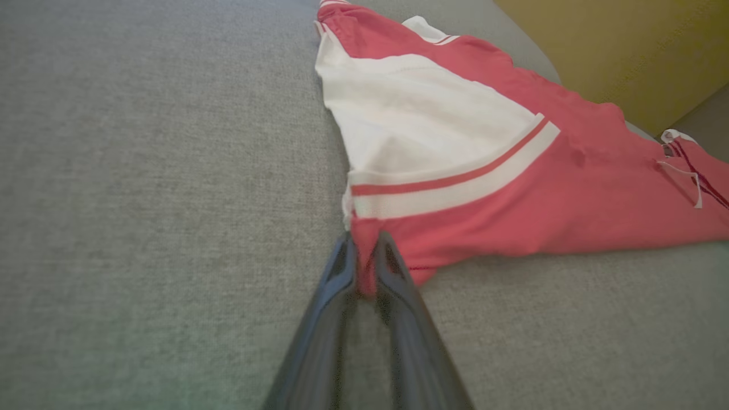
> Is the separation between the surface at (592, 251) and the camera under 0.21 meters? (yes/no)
yes
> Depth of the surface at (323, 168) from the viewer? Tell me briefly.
Roughly 0.116 meters from the viewpoint.
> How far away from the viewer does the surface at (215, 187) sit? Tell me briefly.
That's 0.095 meters.
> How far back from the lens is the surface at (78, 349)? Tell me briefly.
Approximately 0.061 meters.
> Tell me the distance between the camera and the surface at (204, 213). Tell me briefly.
I'd say 0.088 meters.
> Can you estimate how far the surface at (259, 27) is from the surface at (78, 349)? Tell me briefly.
My estimate is 0.184 meters.
